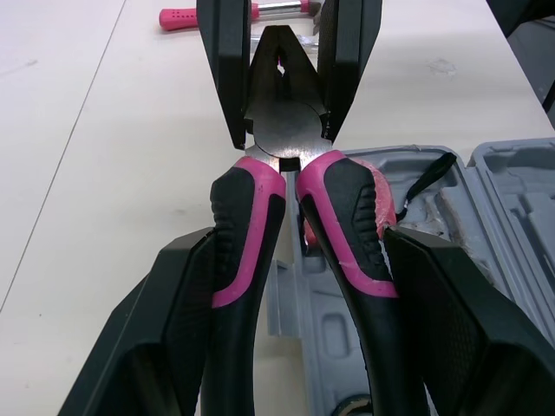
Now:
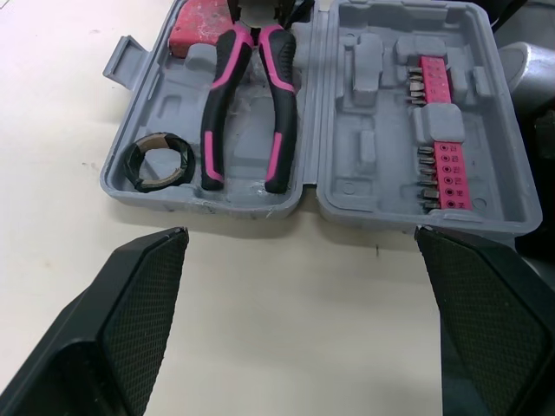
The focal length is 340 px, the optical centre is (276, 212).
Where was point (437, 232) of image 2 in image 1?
on the gripper
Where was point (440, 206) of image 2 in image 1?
out of view
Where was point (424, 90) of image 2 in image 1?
out of view
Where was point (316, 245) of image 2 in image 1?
out of view
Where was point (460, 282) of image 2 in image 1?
on the gripper
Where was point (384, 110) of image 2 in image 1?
out of view
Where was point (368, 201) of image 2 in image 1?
out of view
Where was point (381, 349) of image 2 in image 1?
out of view
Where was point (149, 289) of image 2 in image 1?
on the gripper
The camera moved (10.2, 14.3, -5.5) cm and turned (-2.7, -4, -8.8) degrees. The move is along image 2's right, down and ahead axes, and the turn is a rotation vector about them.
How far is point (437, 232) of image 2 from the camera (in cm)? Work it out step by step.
In image 1: it moves with the camera, so can't triangulate
Depth by eye ~ 9.1 cm
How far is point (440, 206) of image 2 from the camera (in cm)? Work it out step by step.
In image 1: out of view, so can't triangulate
Depth by eye ~ 19.2 cm
